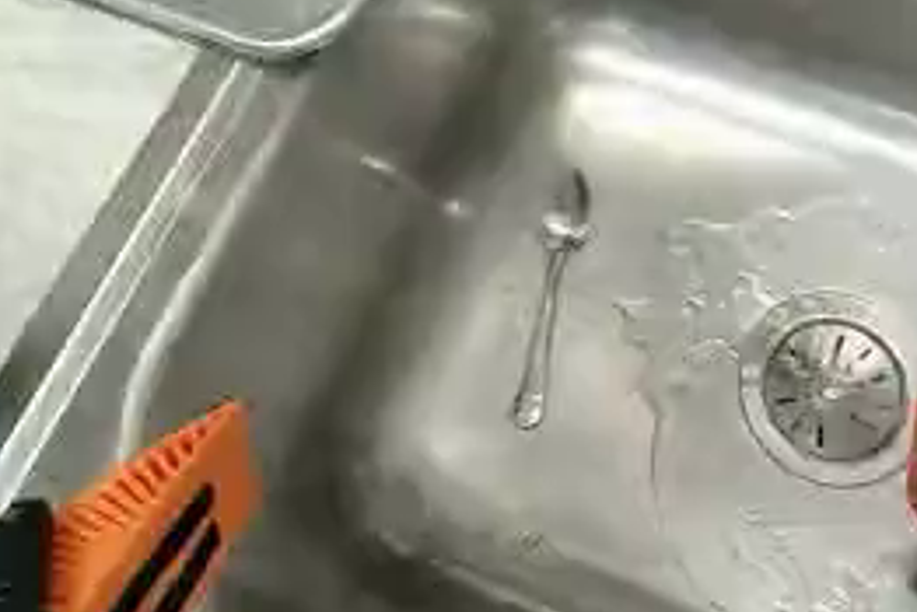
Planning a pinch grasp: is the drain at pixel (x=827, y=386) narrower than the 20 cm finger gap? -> Yes.
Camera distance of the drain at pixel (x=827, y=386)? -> Approximately 50.4 cm.
